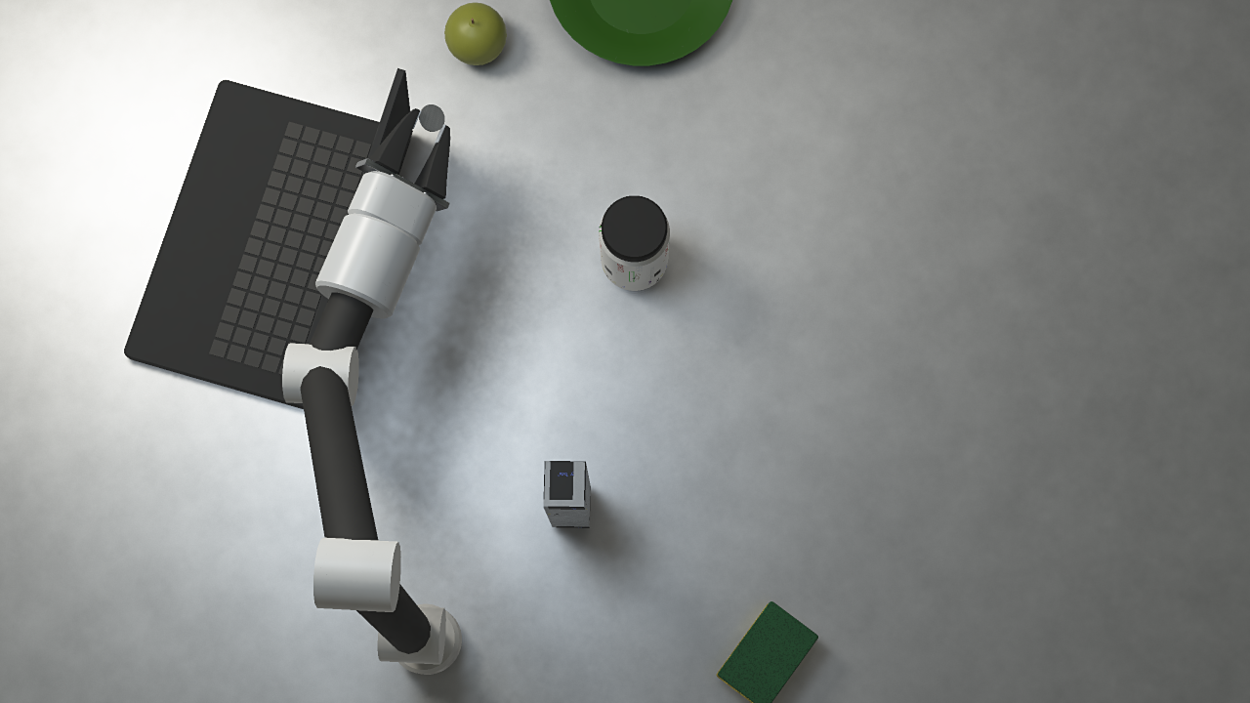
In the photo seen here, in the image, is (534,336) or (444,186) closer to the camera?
(444,186)

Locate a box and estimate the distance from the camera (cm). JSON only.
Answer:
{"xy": [566, 494], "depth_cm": 161.5}

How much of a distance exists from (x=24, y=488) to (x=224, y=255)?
0.314 meters

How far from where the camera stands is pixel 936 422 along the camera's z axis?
1.811m

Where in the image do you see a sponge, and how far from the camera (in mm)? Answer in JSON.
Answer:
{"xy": [767, 655], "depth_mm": 1726}

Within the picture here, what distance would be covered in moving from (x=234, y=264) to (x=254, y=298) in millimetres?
43

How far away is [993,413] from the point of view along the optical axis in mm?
1812

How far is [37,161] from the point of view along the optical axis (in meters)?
1.874

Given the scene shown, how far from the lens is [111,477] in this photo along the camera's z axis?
1.804 meters

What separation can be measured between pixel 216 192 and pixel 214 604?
17.01 inches

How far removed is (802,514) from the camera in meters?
1.792

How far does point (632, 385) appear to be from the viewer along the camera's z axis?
182.0 cm

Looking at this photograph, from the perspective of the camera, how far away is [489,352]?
182.8cm

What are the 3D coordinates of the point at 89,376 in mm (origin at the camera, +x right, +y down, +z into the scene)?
(-558, 26, 1826)

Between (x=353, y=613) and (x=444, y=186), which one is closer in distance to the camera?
(x=444, y=186)

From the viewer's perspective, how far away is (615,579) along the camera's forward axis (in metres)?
1.780

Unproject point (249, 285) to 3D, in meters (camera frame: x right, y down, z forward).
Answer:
(-0.393, -0.069, 1.832)

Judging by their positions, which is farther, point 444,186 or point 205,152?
point 205,152

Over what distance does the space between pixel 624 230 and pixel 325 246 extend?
335 mm
